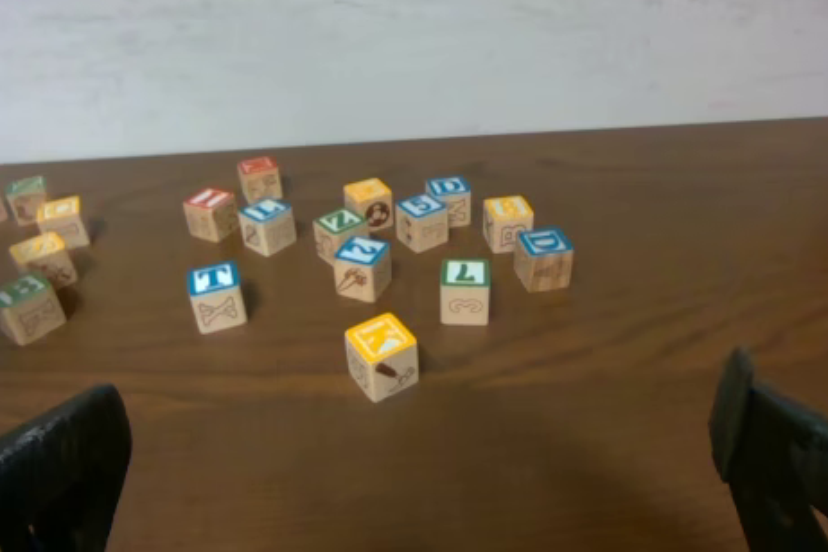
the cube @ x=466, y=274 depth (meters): 0.359
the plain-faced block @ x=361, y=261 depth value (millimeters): 377
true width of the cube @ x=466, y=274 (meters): 0.030
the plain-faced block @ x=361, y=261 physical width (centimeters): 3.7
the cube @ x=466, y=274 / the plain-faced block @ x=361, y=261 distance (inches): 2.7
